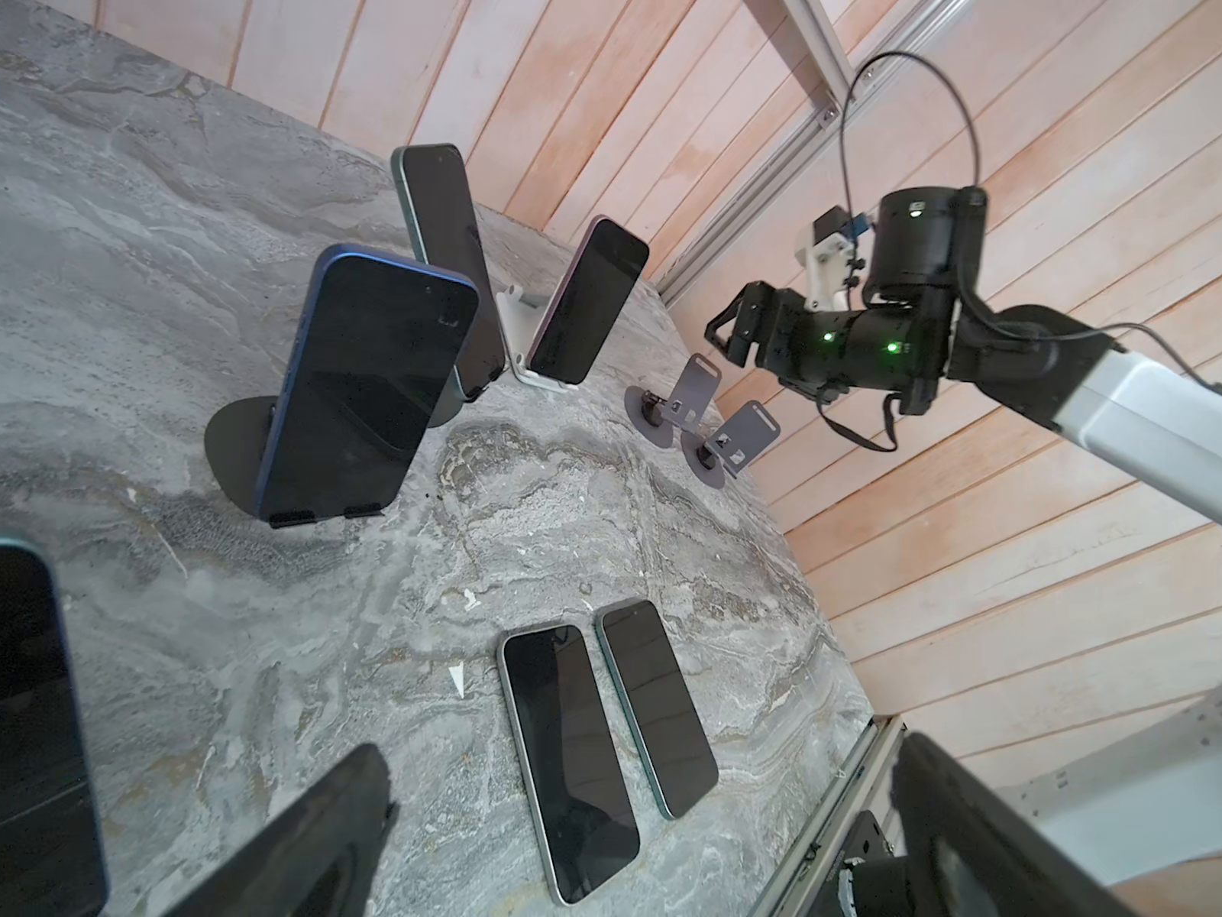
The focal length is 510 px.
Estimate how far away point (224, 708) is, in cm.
23.4
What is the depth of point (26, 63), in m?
0.317
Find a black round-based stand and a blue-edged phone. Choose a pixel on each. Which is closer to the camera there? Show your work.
Black round-based stand: pixel (662, 434), depth ≈ 64.7 cm
Blue-edged phone: pixel (387, 310), depth ≈ 22.1 cm
Depths: 22.1 < 64.7
Closer to the camera: blue-edged phone
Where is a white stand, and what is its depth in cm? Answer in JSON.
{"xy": [519, 313], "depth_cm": 53.8}
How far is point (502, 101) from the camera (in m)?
0.551
